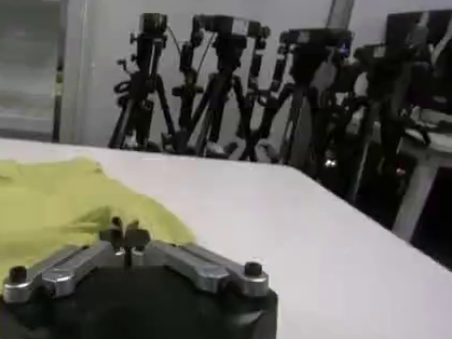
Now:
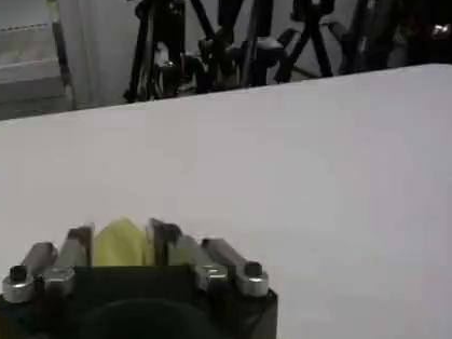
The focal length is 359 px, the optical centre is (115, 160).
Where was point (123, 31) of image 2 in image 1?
[108, 117]
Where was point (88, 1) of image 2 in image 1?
[86, 88]
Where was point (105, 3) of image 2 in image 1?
[98, 93]
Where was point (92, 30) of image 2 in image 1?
[83, 110]
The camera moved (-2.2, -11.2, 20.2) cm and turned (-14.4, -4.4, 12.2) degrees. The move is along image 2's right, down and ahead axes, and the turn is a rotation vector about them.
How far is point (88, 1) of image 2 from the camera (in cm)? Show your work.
In image 1: (86, 88)
Lens distortion: small
Corrected for the turn = (86, 88) rotated by (14.4, 4.4, -12.2) degrees = (86, -6)
Parallax in y = -6 - 1 = -7 px, too small to triangulate
Estimated depth ≈ 120.1 cm
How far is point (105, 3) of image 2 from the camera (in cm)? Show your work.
In image 1: (98, 93)
Lens distortion: small
Corrected for the turn = (98, 93) rotated by (14.4, 4.4, -12.2) degrees = (100, -4)
Parallax in y = -4 - 3 = -7 px, too small to triangulate
Estimated depth ≈ 121.9 cm
